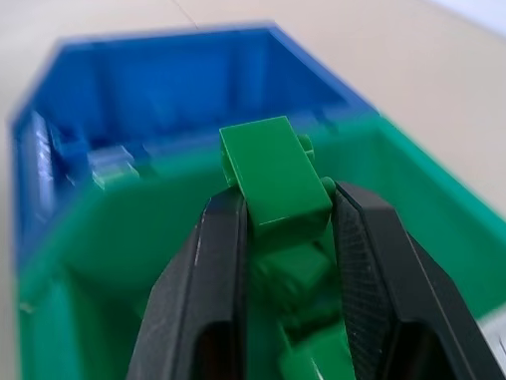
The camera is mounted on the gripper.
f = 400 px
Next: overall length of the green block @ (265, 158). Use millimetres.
33 millimetres
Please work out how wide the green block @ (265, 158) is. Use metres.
0.018 metres
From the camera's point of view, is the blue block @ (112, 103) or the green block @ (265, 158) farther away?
The blue block
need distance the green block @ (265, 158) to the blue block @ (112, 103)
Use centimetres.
19.2 centimetres
